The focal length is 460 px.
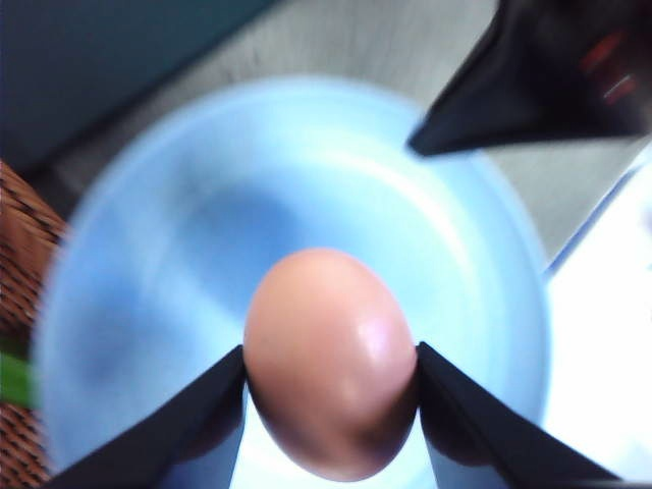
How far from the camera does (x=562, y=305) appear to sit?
0.334 m

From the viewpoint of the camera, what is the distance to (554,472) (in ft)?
0.229

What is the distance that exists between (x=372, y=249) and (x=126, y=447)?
0.157m

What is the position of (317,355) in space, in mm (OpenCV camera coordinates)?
(-5, 26, 108)

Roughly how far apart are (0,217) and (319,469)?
8.49 inches

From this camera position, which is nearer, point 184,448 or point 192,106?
point 184,448

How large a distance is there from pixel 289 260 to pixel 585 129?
102 millimetres

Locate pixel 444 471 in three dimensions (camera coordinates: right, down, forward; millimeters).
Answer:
(23, 49, 101)

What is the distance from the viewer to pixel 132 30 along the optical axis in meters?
0.304

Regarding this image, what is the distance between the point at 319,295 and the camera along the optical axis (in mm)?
114

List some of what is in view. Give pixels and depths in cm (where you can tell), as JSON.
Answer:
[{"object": "plate", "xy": [195, 256]}, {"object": "egg", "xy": [331, 361], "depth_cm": 10.7}]

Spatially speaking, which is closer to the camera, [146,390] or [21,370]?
[146,390]

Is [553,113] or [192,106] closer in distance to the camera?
[553,113]

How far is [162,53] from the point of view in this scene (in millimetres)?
305

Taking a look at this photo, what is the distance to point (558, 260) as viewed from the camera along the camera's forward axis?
0.340 m

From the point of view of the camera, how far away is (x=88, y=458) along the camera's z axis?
0.074 m

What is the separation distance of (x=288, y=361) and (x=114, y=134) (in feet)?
0.798

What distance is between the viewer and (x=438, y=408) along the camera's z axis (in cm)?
10.2
